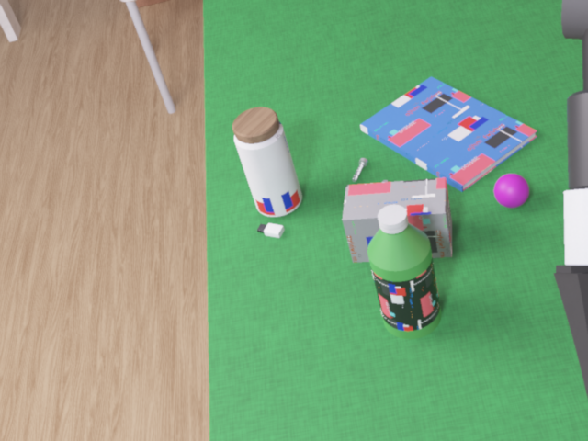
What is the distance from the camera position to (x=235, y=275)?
1185mm

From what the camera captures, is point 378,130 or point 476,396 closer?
point 476,396

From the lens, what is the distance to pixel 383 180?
1.249 meters

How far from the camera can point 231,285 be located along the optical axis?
1.173 meters

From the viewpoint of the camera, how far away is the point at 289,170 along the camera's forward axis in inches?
47.41

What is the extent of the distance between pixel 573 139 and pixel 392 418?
0.404 meters

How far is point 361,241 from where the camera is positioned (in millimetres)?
1127

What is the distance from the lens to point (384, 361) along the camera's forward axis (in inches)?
40.88

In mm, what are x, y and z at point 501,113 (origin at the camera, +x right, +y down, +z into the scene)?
(285, -147, 1283)

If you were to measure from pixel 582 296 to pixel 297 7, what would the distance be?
3.451 ft

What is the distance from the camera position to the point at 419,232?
988 mm

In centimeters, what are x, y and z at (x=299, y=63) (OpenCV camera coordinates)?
(0.8, -25.1, 149.4)

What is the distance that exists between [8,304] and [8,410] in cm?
37.9

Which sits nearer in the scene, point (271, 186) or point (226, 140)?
point (271, 186)

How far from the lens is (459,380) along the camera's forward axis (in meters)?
0.999

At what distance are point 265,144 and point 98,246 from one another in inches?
65.62

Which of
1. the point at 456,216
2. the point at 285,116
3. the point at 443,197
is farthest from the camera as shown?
the point at 285,116
